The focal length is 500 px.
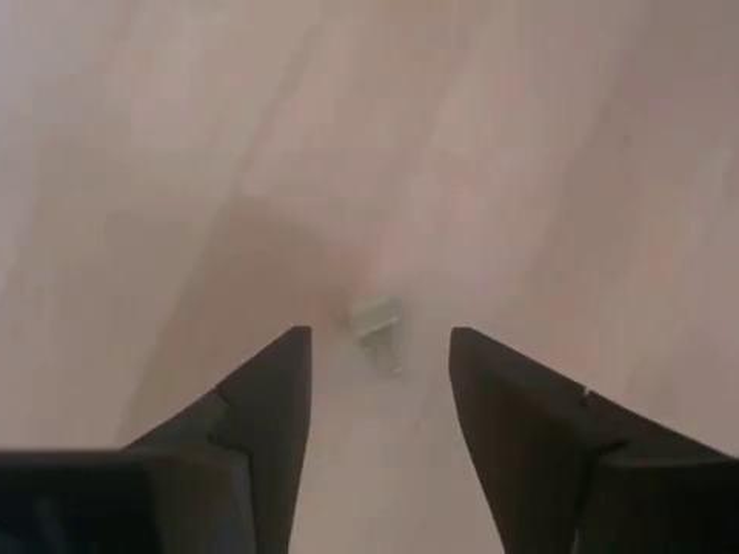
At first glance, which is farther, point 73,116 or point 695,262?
point 695,262

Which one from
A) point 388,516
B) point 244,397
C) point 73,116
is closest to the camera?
point 244,397

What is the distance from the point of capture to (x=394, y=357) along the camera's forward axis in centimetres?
15.7

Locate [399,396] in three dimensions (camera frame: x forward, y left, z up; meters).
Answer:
(0.158, -0.009, -0.038)

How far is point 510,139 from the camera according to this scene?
16.0 cm

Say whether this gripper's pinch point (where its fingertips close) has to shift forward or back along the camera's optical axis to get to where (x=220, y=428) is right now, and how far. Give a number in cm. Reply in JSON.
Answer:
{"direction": "back", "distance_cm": 4.8}

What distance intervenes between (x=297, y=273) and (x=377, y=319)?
0.029m

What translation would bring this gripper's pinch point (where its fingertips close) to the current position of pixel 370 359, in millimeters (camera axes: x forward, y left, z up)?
(46, 2, -7)

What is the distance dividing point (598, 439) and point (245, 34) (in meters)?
0.140

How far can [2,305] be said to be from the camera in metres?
0.137

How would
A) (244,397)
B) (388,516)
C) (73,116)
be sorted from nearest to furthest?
(244,397) < (73,116) < (388,516)

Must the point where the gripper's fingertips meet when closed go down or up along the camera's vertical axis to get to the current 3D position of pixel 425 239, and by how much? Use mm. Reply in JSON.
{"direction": "up", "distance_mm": 30}

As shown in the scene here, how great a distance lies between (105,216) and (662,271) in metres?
0.178

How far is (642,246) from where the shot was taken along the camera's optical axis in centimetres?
16.9

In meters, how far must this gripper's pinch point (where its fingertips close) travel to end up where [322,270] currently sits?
0.050

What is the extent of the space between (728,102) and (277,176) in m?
0.150

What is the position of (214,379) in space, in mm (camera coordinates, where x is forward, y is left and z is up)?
(148, 48, -31)

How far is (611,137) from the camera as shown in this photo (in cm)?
16.6

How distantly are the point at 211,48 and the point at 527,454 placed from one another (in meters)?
0.137

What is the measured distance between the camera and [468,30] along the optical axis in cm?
15.7

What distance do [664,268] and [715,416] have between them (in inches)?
2.12

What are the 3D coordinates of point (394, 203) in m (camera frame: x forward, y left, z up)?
(0.155, -0.007, 0.023)

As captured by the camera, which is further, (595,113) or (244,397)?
(595,113)

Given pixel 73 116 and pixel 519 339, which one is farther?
pixel 519 339

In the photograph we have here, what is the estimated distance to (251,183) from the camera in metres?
0.148

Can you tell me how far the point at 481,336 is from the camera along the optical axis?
10.3cm

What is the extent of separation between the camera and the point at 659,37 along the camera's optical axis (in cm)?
16.7
